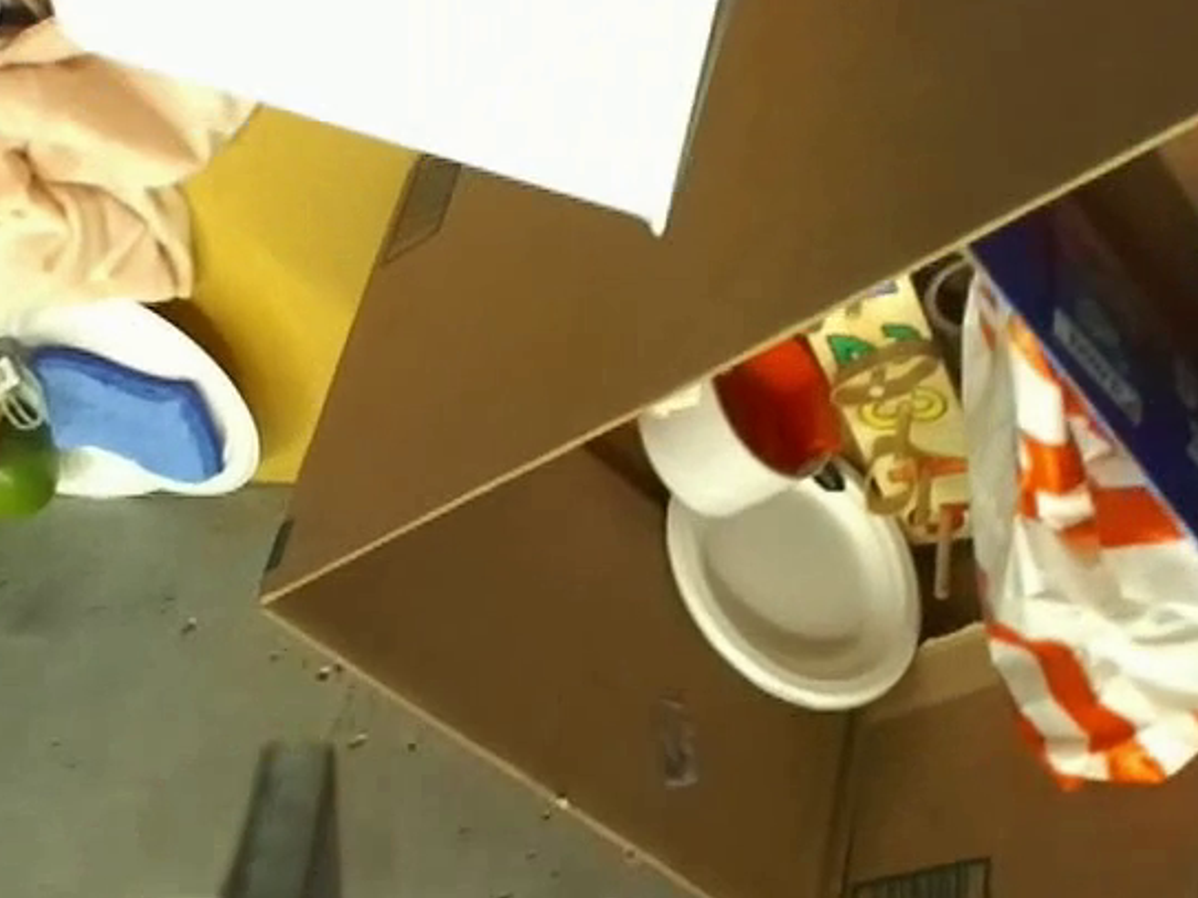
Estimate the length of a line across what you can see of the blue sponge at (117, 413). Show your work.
True span: about 10.7 cm
Edges: (45, 391), (221, 445)
Span in pixels = sqrt((221 - 45)^2 + (445 - 391)^2) = 184 px
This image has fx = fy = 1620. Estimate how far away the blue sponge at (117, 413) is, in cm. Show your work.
Depth = focal length * true span / span in pixels = 1620 * 10.7 / 184 = 94.2 cm
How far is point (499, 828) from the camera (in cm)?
82.4
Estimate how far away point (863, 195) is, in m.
0.45
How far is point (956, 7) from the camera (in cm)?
45.9
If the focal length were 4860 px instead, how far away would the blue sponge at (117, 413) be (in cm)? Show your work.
Depth = focal length * true span / span in pixels = 4860 * 10.7 / 184 = 282.6 cm
